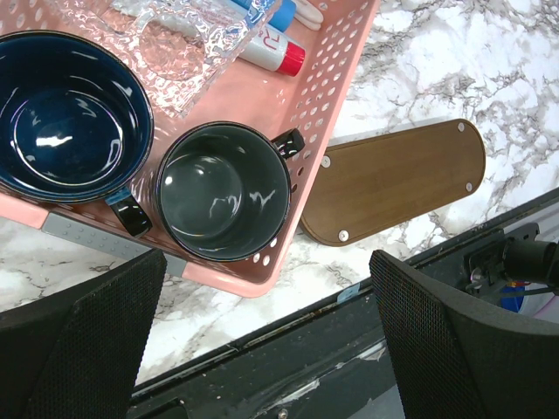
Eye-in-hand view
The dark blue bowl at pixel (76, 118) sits 7.5 inches from the gripper's fingertips.
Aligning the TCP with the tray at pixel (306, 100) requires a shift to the right.
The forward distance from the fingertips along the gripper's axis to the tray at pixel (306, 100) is 7.9 inches.
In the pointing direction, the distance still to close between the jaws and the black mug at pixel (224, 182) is 5.0 inches.
